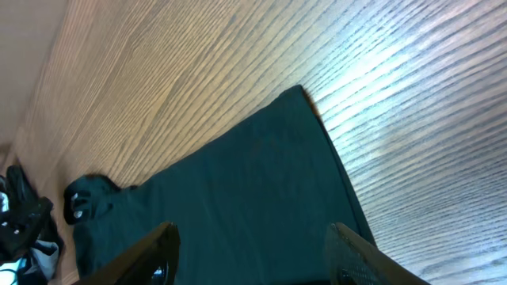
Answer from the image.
### How far away along the pointing direction is the dark fabric at column 252, row 196 from the gripper fingertips?
About 161 millimeters, forward only.

